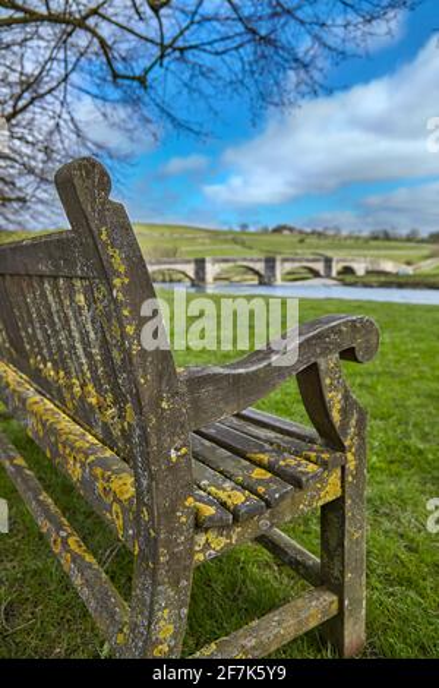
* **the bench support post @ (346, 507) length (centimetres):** 64.7
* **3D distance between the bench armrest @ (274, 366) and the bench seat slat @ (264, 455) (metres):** 0.223
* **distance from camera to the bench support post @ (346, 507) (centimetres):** 128.5
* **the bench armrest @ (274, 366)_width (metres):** 0.075
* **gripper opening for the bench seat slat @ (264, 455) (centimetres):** 5.1
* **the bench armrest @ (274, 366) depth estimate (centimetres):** 117.0
